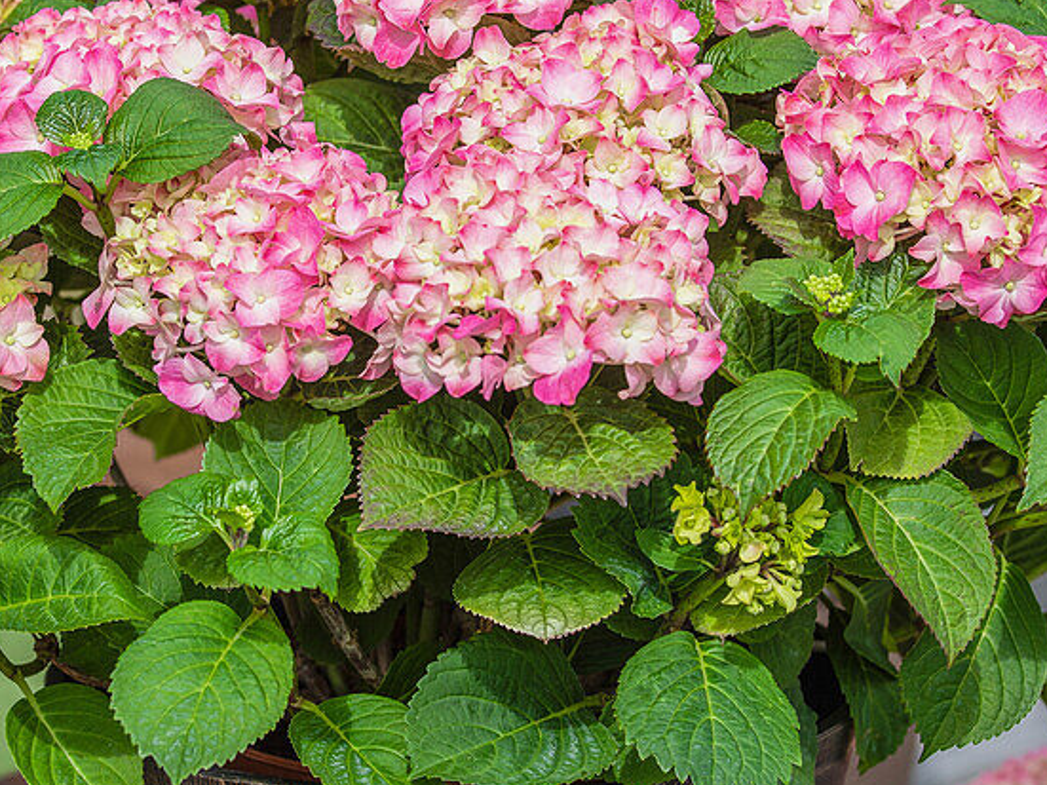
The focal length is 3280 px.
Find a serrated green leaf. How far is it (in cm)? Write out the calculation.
Location: (506, 717)
Opposite edges: (411, 702), (618, 740)
Apparent span = √((618 − 411)² + (740 − 702)²) = 210 px
Physical span ≈ 7.9 cm
Distance from the camera = focal length × physical span / apparent span = 3280 × 7.9 / 210 = 123.4 cm
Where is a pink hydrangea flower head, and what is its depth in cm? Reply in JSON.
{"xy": [985, 164], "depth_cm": 121.1}
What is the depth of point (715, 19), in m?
1.276
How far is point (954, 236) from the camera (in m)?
1.210
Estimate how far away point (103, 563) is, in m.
1.240
